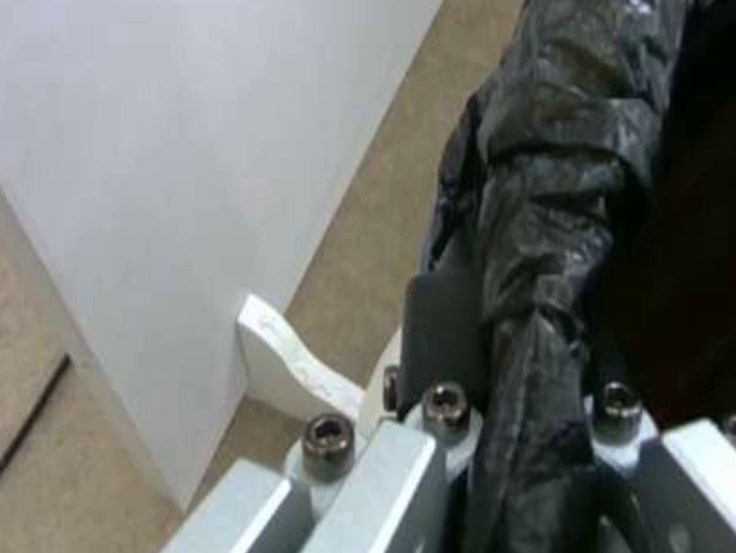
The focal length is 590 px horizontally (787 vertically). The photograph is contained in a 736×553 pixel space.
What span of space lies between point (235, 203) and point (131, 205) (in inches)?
4.44

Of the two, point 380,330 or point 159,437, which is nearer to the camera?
point 159,437

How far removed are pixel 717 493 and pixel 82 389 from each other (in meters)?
0.612

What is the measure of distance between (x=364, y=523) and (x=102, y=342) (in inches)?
12.34

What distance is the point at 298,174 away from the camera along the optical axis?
53.6 cm

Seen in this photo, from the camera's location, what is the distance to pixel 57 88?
0.269 m

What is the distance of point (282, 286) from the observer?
58.0cm

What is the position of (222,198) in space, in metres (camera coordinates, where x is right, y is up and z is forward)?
(-0.100, 0.041, 0.425)

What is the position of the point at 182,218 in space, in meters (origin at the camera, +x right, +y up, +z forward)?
(-0.115, 0.028, 0.388)

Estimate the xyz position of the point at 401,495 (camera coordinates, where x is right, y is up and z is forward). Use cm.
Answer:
(0.5, -2.2, 8.1)

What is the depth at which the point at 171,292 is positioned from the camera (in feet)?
1.320

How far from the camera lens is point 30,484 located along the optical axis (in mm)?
553

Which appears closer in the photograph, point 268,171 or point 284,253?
point 268,171

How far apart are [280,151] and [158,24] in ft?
0.590

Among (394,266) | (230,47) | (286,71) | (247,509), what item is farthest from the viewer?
(394,266)

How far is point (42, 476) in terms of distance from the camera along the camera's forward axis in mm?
556

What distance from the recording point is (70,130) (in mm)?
284

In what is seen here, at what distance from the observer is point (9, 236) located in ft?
0.952

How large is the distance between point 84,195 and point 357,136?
1.259ft

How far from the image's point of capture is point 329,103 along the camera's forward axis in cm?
55.7

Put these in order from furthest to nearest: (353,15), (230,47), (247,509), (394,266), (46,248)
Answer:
(394,266)
(353,15)
(230,47)
(46,248)
(247,509)

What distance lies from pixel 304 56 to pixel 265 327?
17.0cm

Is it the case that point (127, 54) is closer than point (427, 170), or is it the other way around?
point (127, 54)
